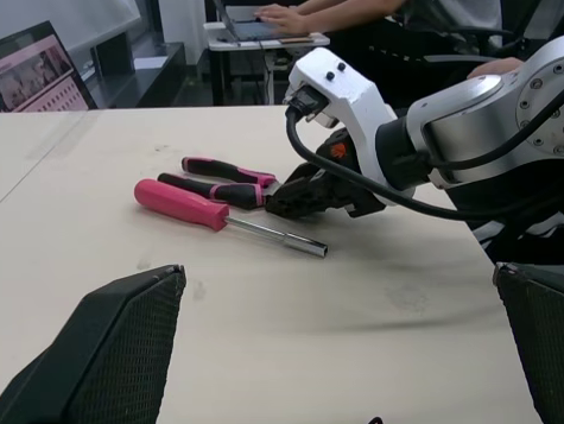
The additional distance from the camera to the surface at x=16, y=210, beyond the surface at x=282, y=255, is 80mm.
A straight line from the surface at x=519, y=119 to the surface at x=431, y=333 would be 133mm long.
Of the surface at x=519, y=119 and the surface at x=544, y=349, the shallower in depth is the surface at x=544, y=349.
The distance between the lens and the surface at x=349, y=210 is 352mm.
The real-world distance between the surface at x=544, y=349 and the surface at x=349, y=210 is approximately 274mm.
